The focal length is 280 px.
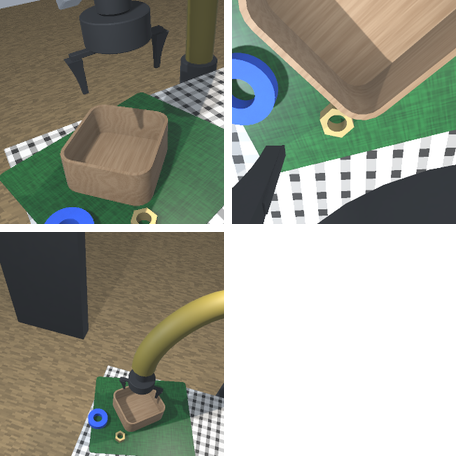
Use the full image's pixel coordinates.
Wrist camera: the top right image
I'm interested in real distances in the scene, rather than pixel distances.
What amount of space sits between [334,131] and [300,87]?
0.058 metres

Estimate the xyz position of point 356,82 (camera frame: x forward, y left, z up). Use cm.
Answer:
(28.4, -1.3, 3.0)

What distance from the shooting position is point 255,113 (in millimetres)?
279

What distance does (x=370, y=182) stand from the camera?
356 millimetres

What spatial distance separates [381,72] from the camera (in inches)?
10.96

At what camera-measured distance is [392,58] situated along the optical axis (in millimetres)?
273

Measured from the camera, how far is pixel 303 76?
215 mm

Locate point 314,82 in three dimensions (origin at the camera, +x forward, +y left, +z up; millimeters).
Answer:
(217, 23, 23)

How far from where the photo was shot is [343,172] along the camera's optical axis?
1.137ft

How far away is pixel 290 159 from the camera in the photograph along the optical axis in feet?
1.088

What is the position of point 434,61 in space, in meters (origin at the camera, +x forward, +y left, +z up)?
(0.218, -0.070, 0.039)

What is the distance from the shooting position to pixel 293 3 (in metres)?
0.246

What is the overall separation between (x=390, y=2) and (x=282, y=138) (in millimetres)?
183

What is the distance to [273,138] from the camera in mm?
317
